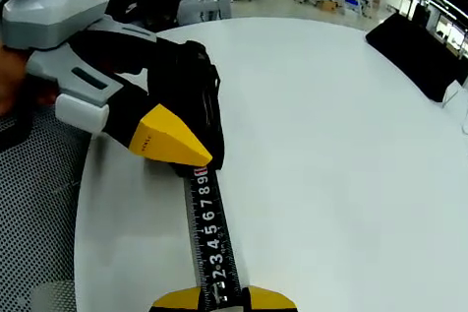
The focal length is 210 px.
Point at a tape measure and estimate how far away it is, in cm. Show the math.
Position in the image: (214, 259)
Endpoints: (192, 242), (228, 234)
Size in the image = sqrt((228 - 192)^2 + (242 - 234)^2) = 37 px
True size: about 2.2 cm
Depth = focal length * true size / size in the image = 210 * 2.2 / 37 = 12.5 cm
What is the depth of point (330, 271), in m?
0.126
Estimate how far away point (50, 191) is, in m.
0.161
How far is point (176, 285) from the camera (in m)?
0.129
